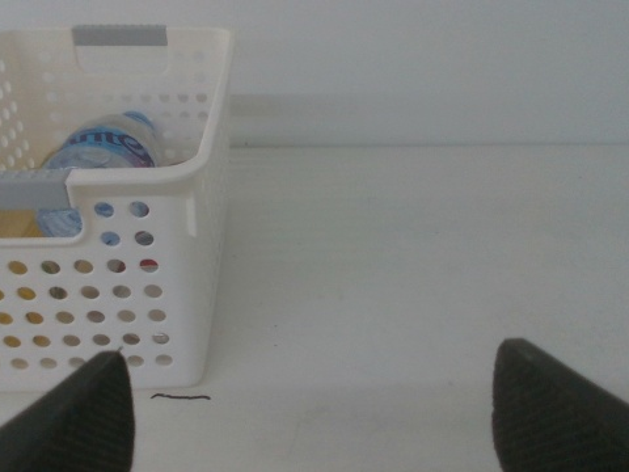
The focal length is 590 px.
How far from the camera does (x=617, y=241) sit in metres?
0.48

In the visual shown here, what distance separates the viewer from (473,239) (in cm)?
47.7

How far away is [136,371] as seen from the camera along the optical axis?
32.4 centimetres

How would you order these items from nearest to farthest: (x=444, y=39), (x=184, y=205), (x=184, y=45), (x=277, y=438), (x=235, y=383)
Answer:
(x=184, y=205), (x=277, y=438), (x=235, y=383), (x=184, y=45), (x=444, y=39)

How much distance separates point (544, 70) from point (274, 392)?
17.55 inches

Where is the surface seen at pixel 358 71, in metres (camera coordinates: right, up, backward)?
(0.044, 0.164, -0.593)

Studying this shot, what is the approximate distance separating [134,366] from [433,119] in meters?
0.42

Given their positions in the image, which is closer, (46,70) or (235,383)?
(235,383)

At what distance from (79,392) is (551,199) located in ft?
1.66

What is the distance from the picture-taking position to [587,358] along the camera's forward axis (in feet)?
1.19

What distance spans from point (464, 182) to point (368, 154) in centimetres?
10.7

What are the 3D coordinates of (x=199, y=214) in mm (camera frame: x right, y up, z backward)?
(-52, 10, -266)

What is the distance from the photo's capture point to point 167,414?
322 mm

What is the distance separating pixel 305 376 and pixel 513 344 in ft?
0.81

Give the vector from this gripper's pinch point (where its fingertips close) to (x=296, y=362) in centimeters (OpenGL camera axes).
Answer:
(-1.2, -4.7, -23.9)

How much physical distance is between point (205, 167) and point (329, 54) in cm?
37.0

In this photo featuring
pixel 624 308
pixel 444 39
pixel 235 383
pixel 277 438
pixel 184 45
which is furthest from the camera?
pixel 444 39

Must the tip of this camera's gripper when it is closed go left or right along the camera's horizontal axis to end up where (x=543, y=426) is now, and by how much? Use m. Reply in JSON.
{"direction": "right", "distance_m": 0.036}

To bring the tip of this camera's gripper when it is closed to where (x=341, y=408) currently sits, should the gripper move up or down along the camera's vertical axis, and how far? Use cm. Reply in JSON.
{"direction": "down", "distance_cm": 6.6}

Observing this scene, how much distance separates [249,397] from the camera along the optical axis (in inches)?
13.13

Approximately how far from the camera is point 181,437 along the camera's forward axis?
0.31 meters

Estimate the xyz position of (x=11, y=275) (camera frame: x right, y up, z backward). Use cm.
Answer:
(-14.0, -1.8, -27.1)

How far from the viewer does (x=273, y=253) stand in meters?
0.46

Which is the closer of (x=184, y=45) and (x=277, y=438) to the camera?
(x=277, y=438)

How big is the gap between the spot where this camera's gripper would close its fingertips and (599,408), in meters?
0.05

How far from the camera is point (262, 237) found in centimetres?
47.6

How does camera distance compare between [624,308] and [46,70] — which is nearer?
[624,308]
